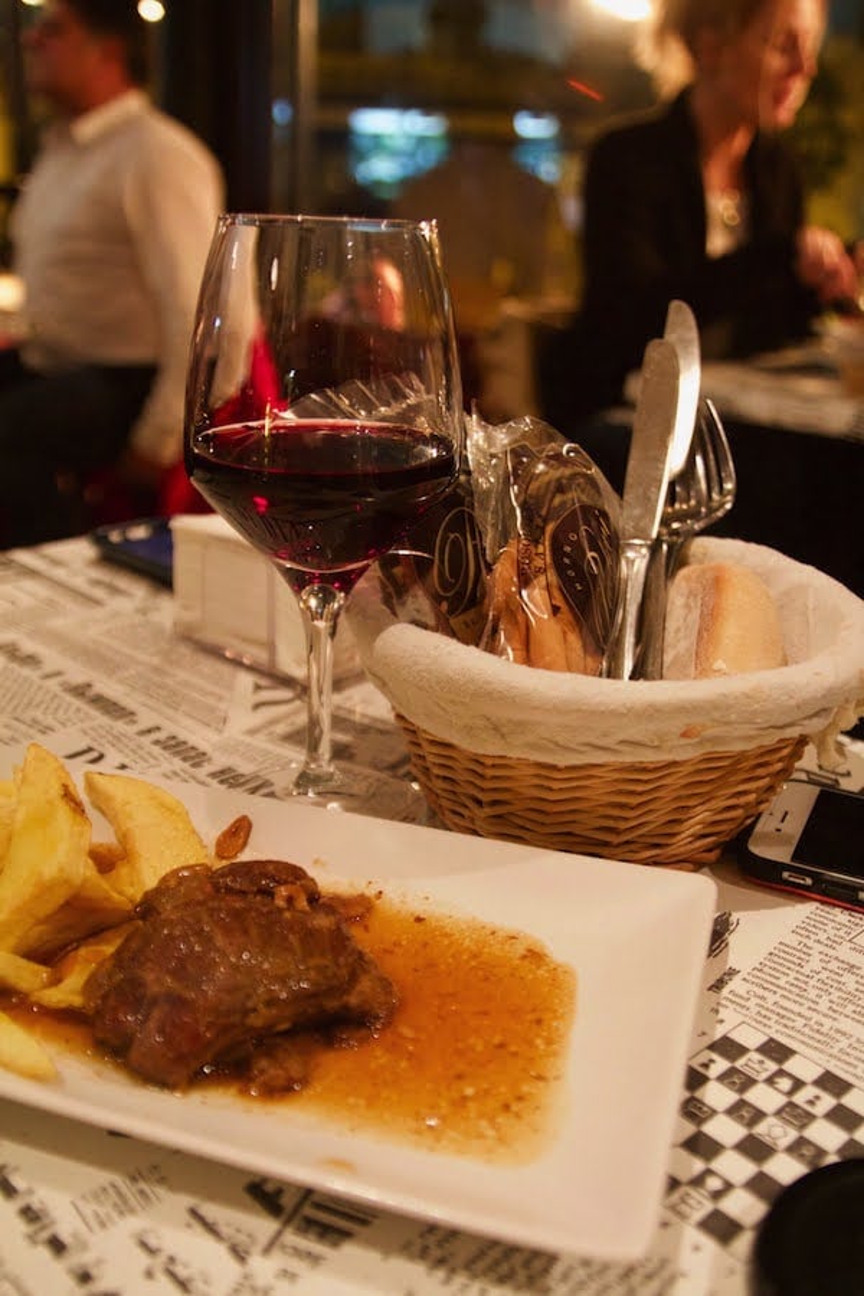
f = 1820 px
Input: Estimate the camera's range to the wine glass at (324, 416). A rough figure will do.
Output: approx. 63 cm
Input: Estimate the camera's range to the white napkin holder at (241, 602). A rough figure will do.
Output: approx. 81 cm
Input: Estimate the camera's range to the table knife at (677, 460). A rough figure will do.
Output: approx. 73 cm
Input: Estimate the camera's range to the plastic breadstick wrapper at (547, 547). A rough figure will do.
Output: approx. 64 cm
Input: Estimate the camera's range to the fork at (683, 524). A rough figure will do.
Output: approx. 73 cm
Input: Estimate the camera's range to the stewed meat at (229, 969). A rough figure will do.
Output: approx. 52 cm
